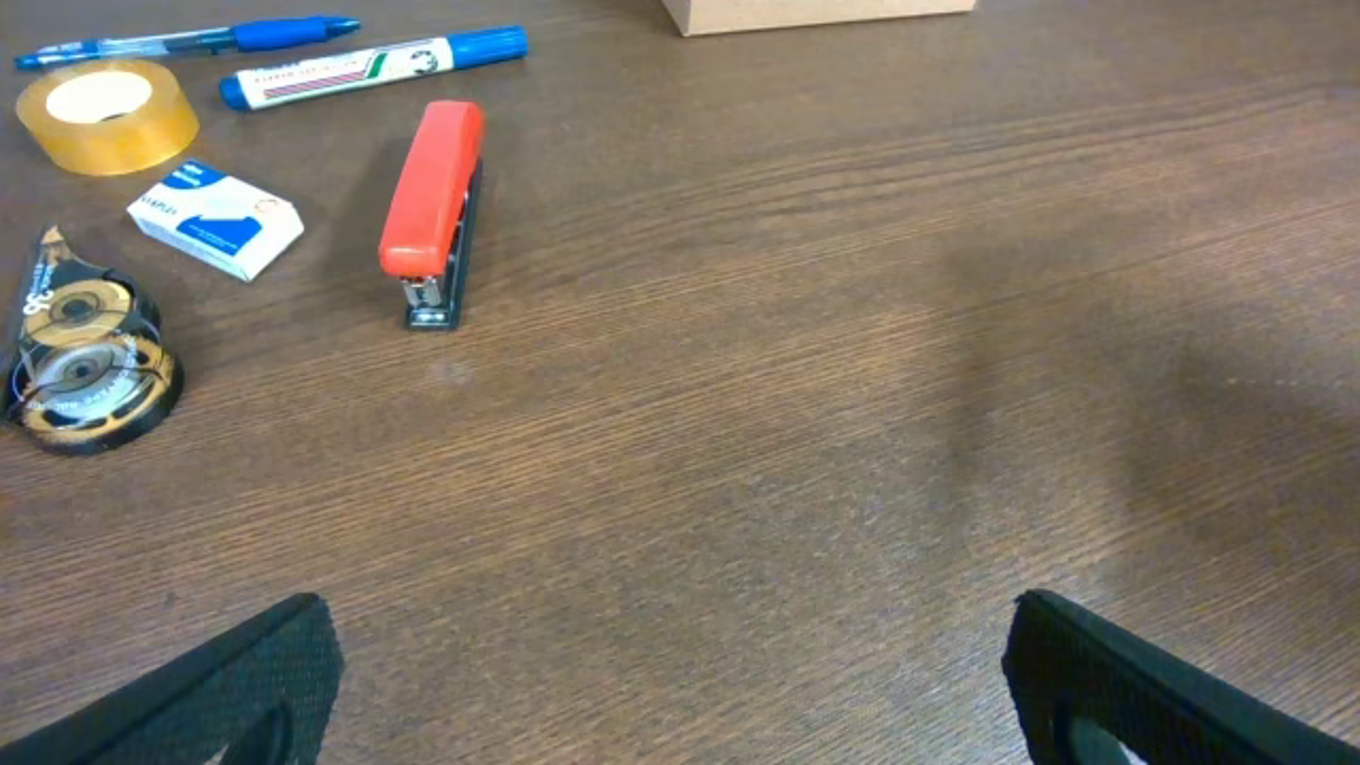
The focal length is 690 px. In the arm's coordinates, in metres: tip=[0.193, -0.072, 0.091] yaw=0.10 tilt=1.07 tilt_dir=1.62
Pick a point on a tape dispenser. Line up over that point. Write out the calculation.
Tape dispenser: pixel (88, 364)
Where the gripper would land: (639, 740)
Error right in the image ≈ -0.176 m
Error up in the image ≈ 0.099 m
Image right, in the arm's axes = (cos(yaw), sin(yaw)) = (cos(0.10), sin(0.10)) = (0.995, 0.100)
Image up, in the arm's axes = (-sin(yaw), cos(yaw)) = (-0.100, 0.995)
Move = error right · image right + error up · image up = -0.176 · (0.995, 0.100) + 0.099 · (-0.100, 0.995) = (-0.185, 0.081) m
Goal = tip + move = (0.193, -0.072) + (-0.185, 0.081) = (0.008, 0.009) m
Distance to move = √((-0.185)² + 0.081²) = 0.202 m
Lined up to begin with (within 0.02 m)? 0.202 ≥ 0.02, so no
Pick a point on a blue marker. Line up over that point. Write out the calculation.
Blue marker: pixel (375, 69)
Where the gripper would land: (639, 740)
Error right in the image ≈ -0.133 m
Error up in the image ≈ 0.274 m
Image right, in the arm's axes = (cos(yaw), sin(yaw)) = (cos(0.10), sin(0.10)) = (0.995, 0.100)
Image up, in the arm's axes = (-sin(yaw), cos(yaw)) = (-0.100, 0.995)
Move = error right · image right + error up · image up = -0.133 · (0.995, 0.100) + 0.274 · (-0.100, 0.995) = (-0.160, 0.259) m
Goal = tip + move = (0.193, -0.072) + (-0.160, 0.259) = (0.033, 0.187) m
Distance to move = √((-0.160)² + 0.259²) = 0.304 m
Lined up to begin with (within 0.02 m)? 0.304 ≥ 0.02, so no
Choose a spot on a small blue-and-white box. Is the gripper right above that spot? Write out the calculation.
Small blue-and-white box: pixel (213, 224)
Where the gripper would land: (639, 740)
Error right in the image ≈ -0.161 m
Error up in the image ≈ 0.161 m
Image right, in the arm's axes = (cos(yaw), sin(yaw)) = (cos(0.10), sin(0.10)) = (0.995, 0.100)
Image up, in the arm's axes = (-sin(yaw), cos(yaw)) = (-0.100, 0.995)
Move = error right · image right + error up · image up = -0.161 · (0.995, 0.100) + 0.161 · (-0.100, 0.995) = (-0.176, 0.144) m
Goal = tip + move = (0.193, -0.072) + (-0.176, 0.144) = (0.017, 0.072) m
Distance to move = √((-0.176)² + 0.144²) = 0.227 m
Lined up (within 0.02 m)? 0.227 ≥ 0.02, so no
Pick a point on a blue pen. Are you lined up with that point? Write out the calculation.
Blue pen: pixel (202, 39)
Where the gripper would land: (639, 740)
Error right in the image ≈ -0.217 m
Error up in the image ≈ 0.290 m
Image right, in the arm's axes = (cos(yaw), sin(yaw)) = (cos(0.10), sin(0.10)) = (0.995, 0.100)
Image up, in the arm's axes = (-sin(yaw), cos(yaw)) = (-0.100, 0.995)
Move = error right · image right + error up · image up = -0.217 · (0.995, 0.100) + 0.290 · (-0.100, 0.995) = (-0.245, 0.267) m
Goal = tip + move = (0.193, -0.072) + (-0.245, 0.267) = (-0.052, 0.195) m
Distance to move = √((-0.245)² + 0.267²) = 0.362 m
Lined up (within 0.02 m)? 0.362 ≥ 0.02, so no
